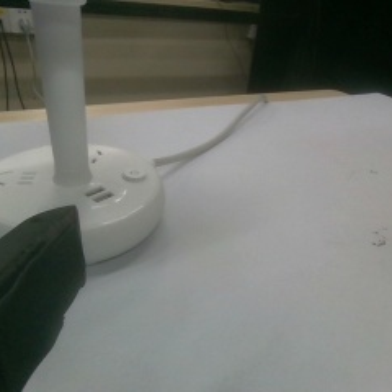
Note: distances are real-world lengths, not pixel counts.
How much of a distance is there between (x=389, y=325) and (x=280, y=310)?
6.1 cm

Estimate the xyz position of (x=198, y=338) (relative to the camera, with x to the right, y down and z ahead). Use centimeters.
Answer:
(0.1, 7.0, 17.2)

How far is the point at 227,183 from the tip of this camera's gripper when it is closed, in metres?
0.198

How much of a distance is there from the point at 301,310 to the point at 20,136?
0.303 meters

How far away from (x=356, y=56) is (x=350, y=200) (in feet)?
3.205

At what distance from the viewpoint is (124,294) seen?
0.192 metres

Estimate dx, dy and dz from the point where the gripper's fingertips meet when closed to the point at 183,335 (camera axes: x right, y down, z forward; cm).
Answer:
(-2.1, 6.2, 6.1)

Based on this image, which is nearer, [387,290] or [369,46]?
[387,290]

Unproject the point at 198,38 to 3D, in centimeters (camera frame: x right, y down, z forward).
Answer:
(1.3, -70.0, 156.6)

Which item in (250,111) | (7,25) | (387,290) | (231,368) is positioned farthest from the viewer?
(7,25)

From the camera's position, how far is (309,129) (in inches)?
17.63

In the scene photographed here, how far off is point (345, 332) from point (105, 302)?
0.127 m

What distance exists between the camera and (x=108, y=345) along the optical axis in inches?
6.49

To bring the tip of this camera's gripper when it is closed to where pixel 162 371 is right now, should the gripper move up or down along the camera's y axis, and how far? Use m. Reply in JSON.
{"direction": "down", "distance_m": 0.071}

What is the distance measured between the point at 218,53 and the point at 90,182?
157.0cm

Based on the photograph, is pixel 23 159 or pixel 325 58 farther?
pixel 325 58

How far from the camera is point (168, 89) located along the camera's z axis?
1622mm

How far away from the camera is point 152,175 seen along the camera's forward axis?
0.248 meters

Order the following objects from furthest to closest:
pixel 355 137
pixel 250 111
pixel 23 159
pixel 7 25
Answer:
pixel 7 25, pixel 250 111, pixel 355 137, pixel 23 159

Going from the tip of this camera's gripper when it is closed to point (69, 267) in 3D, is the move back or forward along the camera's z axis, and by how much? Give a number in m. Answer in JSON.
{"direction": "back", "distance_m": 0.033}

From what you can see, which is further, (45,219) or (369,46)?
(369,46)

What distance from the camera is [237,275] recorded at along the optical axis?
0.212m

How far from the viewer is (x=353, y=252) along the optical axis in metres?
0.241

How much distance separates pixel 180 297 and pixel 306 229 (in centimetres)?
11.6

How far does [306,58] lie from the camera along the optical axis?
1331mm

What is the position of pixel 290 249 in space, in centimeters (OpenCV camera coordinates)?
(6.4, 3.6, 23.8)

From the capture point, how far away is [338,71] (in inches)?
46.09
